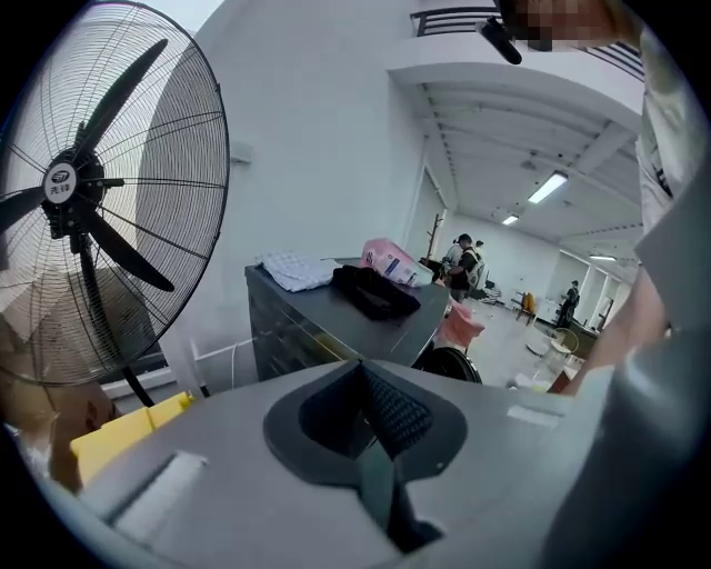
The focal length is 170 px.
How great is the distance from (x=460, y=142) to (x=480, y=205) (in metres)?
3.058

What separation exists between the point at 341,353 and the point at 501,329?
4.245 meters

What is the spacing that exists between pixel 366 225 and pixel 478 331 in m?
1.716

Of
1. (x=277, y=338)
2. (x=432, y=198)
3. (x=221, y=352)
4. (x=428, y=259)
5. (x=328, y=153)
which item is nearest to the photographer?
(x=277, y=338)

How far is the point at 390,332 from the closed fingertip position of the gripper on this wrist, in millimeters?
189

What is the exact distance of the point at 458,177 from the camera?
295.6 centimetres

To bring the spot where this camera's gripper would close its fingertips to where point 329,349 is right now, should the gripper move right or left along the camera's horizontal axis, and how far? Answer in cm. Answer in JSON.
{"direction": "left", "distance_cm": 5.5}

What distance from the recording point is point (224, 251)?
578 mm

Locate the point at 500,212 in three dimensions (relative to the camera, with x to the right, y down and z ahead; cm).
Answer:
(406.5, -198.3, 374.8)

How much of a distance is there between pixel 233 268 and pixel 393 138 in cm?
157.2

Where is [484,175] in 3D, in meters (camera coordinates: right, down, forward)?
(2.355, -1.994, 2.364)

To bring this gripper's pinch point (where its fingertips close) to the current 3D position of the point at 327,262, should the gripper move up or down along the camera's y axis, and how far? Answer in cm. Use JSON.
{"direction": "up", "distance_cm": 11.9}

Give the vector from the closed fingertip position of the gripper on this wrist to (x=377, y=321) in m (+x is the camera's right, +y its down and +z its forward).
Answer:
(0.029, 0.023, 0.207)

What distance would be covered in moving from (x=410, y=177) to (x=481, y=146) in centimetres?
131.9

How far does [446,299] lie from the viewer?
521 mm

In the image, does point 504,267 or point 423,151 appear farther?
point 504,267

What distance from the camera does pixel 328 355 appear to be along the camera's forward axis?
265 millimetres

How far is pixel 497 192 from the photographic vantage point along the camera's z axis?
2.807m

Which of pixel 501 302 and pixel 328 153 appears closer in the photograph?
pixel 328 153

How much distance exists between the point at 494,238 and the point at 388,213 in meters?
4.748

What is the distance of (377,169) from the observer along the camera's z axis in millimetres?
1176

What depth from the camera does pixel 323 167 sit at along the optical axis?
805 mm

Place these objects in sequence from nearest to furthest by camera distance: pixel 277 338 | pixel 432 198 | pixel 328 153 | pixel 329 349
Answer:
pixel 329 349 < pixel 277 338 < pixel 328 153 < pixel 432 198

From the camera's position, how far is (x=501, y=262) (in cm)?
421.8

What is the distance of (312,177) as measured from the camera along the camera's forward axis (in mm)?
779

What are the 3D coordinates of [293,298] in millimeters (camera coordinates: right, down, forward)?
(-134, 34, 337)

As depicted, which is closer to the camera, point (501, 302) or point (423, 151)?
point (423, 151)
